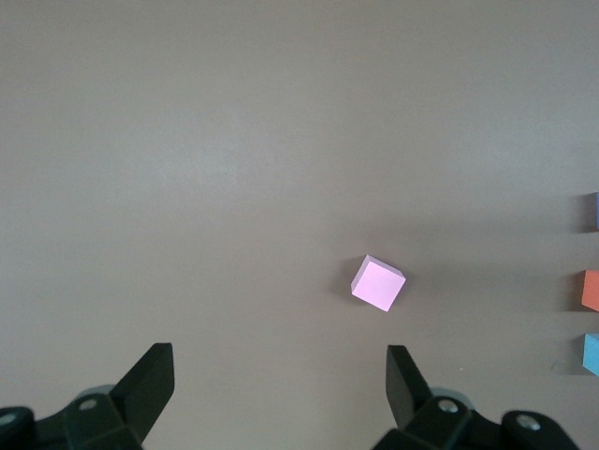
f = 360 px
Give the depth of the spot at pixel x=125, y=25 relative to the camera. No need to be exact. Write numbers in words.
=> six hundred six millimetres
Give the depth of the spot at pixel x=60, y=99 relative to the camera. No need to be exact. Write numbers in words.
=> six hundred twenty-six millimetres
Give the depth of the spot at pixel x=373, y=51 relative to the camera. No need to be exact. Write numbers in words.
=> five hundred eighty-six millimetres
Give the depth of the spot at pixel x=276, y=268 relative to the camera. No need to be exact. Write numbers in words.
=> six hundred thirty-four millimetres
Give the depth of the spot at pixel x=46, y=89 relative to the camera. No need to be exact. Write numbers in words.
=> six hundred twenty-six millimetres
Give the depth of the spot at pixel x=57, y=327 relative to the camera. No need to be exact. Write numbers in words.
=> six hundred seventy-two millimetres
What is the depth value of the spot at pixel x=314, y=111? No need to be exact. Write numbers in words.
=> six hundred two millimetres
